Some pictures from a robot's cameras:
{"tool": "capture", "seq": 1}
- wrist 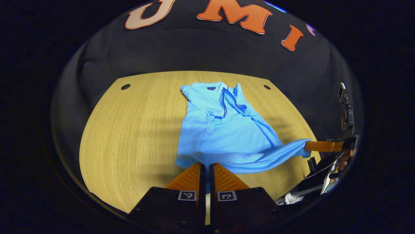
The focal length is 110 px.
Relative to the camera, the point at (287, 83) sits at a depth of 0.540 m.
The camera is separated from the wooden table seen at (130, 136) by 0.243 m.
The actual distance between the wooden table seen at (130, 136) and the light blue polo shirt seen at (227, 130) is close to 0.296 m.
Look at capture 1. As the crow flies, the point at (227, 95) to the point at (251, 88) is 0.218 m.
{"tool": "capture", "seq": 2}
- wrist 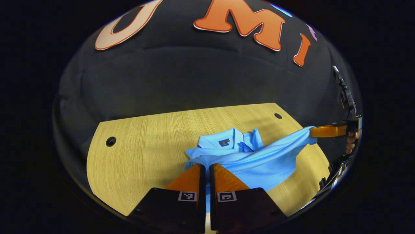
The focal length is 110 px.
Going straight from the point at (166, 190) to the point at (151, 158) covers 0.249 m.
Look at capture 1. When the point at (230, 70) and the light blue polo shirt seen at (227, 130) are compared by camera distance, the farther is the point at (230, 70).
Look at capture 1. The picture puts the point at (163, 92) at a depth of 0.398 m.
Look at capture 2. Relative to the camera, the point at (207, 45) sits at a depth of 0.228 m.
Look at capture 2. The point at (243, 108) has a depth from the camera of 0.534 m.
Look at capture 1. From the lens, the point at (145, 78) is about 0.469 m away.
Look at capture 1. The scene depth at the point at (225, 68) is 0.558 m.
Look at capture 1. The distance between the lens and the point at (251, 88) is 0.519 m.
